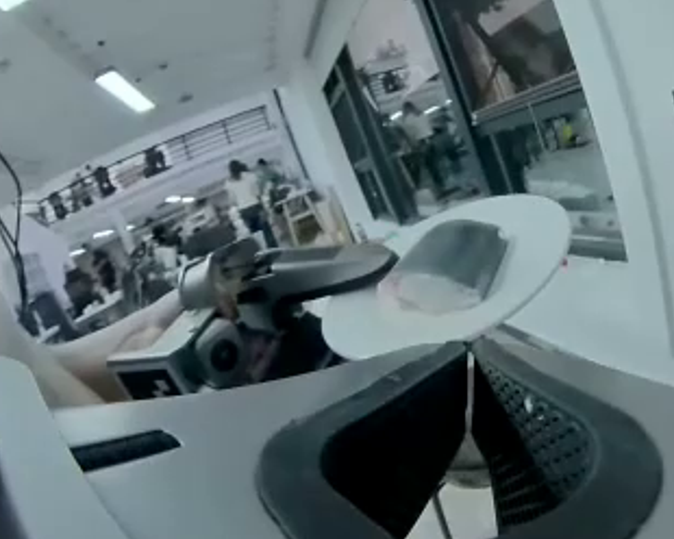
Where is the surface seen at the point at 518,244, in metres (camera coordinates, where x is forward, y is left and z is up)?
(0.151, -0.091, 0.010)

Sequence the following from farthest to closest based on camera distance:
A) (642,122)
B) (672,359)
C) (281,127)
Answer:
(281,127) > (672,359) > (642,122)

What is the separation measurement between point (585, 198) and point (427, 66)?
113.0 centimetres

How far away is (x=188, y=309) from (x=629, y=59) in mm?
763

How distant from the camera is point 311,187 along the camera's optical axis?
4513 mm

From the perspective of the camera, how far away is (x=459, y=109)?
1.330 meters

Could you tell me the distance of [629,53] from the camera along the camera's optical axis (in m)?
0.357

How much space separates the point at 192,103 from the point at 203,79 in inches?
11.70

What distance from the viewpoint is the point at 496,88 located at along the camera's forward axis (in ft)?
3.691

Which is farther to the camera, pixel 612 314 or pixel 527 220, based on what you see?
pixel 612 314

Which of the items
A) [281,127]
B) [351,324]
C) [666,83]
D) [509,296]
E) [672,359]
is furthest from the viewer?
[281,127]

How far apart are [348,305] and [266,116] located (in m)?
4.593

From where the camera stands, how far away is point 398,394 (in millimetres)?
85

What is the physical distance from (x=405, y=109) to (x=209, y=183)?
3187 mm

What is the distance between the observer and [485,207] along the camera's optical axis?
19.2cm

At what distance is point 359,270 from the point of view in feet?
0.691

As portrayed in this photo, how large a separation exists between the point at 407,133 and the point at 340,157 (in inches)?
62.59

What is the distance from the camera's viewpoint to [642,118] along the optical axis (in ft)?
1.329

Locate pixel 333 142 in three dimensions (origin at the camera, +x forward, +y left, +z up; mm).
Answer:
(3689, 94, 1426)

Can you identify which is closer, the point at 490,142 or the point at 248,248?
the point at 248,248

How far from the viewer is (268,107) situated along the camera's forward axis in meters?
4.198

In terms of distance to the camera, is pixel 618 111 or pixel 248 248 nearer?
pixel 248 248

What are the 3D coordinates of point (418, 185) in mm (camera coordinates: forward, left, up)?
(2602, -645, 677)
